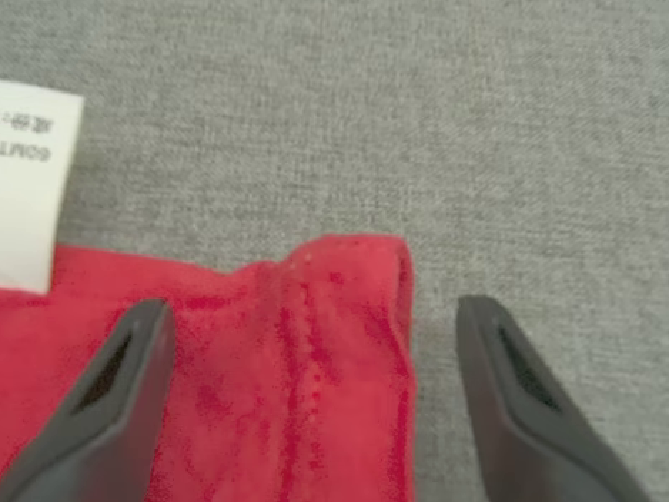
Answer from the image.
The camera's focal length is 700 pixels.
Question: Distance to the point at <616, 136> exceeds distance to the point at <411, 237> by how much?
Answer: 20 mm

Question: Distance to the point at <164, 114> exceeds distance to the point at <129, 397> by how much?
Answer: 47 mm

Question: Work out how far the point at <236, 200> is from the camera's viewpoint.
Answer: 124 mm

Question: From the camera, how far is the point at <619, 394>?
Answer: 114 mm

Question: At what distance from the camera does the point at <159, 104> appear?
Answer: 134 mm

